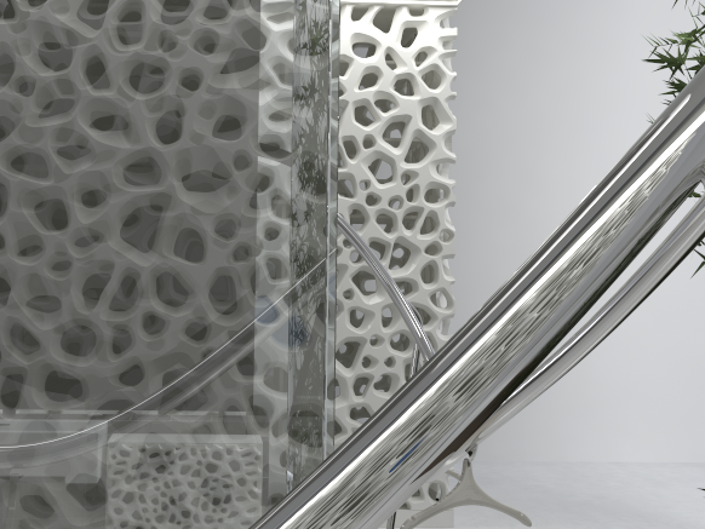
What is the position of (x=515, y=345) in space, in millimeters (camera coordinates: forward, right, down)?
(786, 116, 58)

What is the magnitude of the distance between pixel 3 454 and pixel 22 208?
38 cm

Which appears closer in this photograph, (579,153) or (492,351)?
(492,351)

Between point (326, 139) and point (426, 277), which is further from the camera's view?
point (426, 277)

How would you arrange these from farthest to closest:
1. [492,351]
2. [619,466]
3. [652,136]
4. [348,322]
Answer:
[619,466] > [348,322] > [652,136] > [492,351]

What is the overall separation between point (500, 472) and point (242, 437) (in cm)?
689

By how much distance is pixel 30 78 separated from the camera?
1.64m

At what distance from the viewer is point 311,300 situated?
1.70 m

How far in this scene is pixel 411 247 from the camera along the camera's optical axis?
6494 millimetres

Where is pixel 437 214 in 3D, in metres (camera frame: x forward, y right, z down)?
(6.49, 0.51, -0.30)

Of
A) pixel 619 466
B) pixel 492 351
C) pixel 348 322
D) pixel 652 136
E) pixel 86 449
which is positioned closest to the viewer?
pixel 492 351

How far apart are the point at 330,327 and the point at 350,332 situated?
4.72m

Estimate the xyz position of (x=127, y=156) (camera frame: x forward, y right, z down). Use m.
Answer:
(1.66, -0.35, -0.17)

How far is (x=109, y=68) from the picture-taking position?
166 centimetres

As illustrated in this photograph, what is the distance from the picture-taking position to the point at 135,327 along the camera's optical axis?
166 cm

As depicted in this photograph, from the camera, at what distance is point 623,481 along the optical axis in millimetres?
8140

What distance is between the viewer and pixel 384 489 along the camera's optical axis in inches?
29.5

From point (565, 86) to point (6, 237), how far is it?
778 cm

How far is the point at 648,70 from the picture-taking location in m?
9.04

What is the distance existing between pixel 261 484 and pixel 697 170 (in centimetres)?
101

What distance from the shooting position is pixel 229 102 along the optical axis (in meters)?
1.69

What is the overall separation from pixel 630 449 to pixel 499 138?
8.97 ft

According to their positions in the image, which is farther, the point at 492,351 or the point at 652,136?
the point at 652,136
